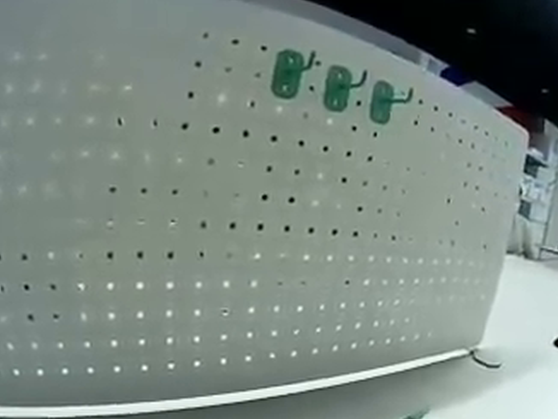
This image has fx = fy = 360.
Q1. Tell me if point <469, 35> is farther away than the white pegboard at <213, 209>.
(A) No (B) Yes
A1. (B) Yes

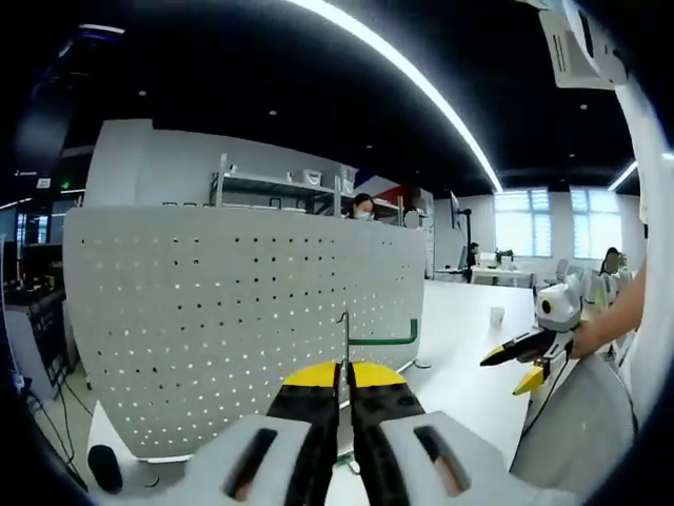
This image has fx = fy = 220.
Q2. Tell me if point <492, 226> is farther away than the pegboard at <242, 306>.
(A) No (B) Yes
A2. (B) Yes

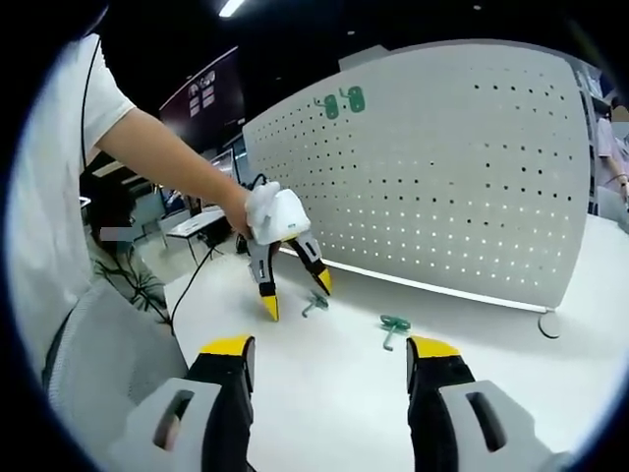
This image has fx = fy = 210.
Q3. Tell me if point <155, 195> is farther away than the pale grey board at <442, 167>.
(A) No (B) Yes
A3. (B) Yes

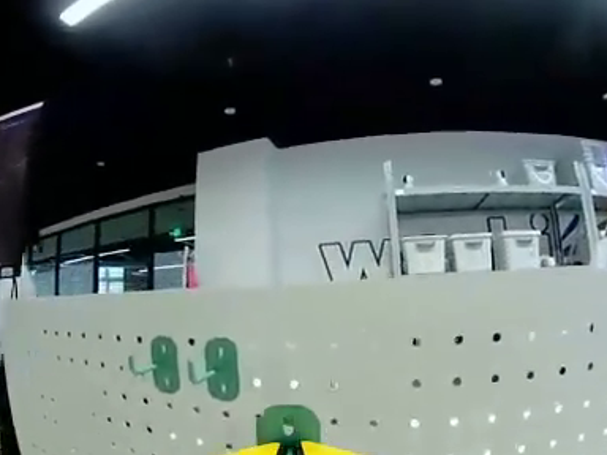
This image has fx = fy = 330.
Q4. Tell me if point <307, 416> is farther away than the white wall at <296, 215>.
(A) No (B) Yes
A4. (A) No

